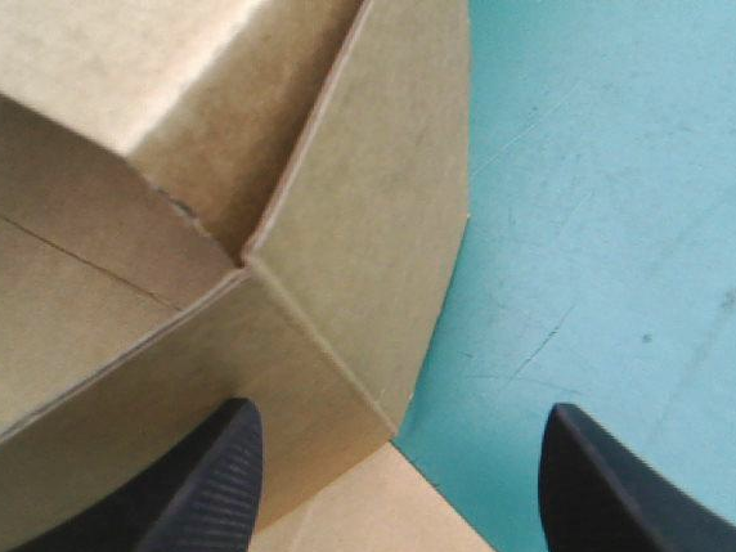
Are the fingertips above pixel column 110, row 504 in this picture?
yes
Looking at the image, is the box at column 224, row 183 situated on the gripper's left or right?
left
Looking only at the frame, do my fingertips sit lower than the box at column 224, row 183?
yes
